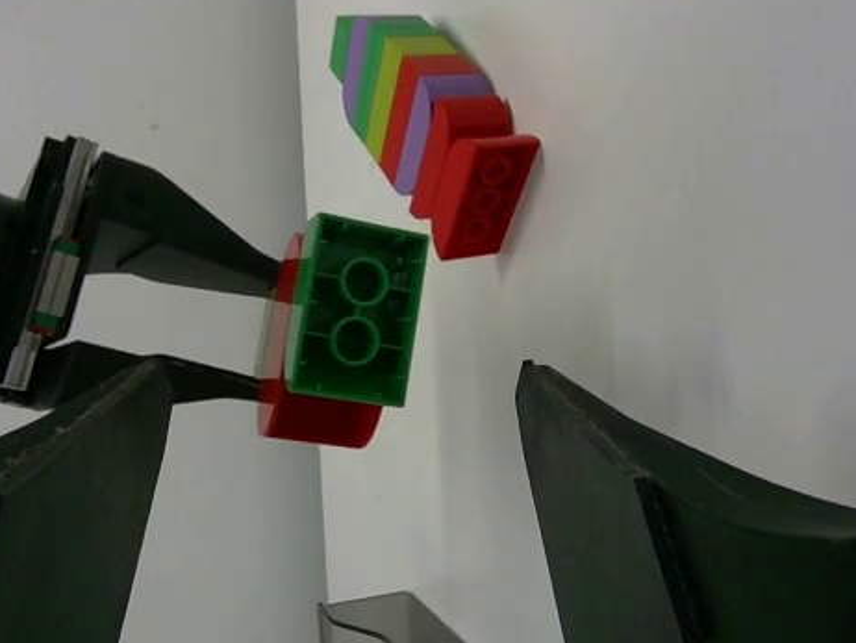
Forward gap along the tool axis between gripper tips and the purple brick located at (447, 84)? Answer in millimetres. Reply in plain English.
For the fingertips to be even with the purple brick located at (447, 84), the arm must advance 199 millimetres.
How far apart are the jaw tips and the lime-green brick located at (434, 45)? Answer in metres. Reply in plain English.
Measured from the fingertips, the lime-green brick located at (434, 45) is 0.247 metres away.
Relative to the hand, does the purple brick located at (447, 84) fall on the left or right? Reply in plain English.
Relative to my fingers, the purple brick located at (447, 84) is on my right.
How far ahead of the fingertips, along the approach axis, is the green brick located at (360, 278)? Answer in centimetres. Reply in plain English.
Looking down the gripper's axis, the fingertips are behind the green brick located at (360, 278) by 4.4 centimetres.
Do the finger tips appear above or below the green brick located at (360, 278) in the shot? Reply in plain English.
The finger tips appear below the green brick located at (360, 278) in the shot.
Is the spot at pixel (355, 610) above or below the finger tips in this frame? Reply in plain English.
In the frame, the spot at pixel (355, 610) is below the finger tips.
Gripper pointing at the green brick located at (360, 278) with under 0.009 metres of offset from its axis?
Nope.
